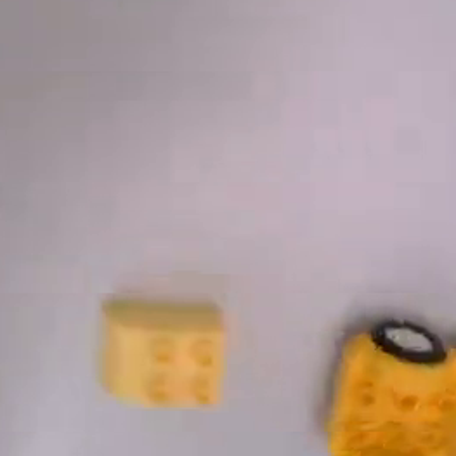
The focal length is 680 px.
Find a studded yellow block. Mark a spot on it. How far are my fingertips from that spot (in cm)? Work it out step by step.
Where the fingertips would meet: pixel (189, 378), depth ≈ 9.5 cm
Studded yellow block: pixel (162, 354), depth ≈ 25.4 cm
Forward = object depth - fingertip depth = 25.4 - 9.5 = 15.9 cm
Right of the fingertips ≈ -1.0 cm
Down from the fingertips ≈ 4.9 cm
Distance = sqrt(forward^2 + right^2 + down^2) = sqrt(15.9^2 + (-1.0)^2 + 4.9^2) = 16.7 cm
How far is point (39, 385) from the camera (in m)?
0.277
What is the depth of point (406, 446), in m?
0.263
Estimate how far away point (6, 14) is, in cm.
24.3
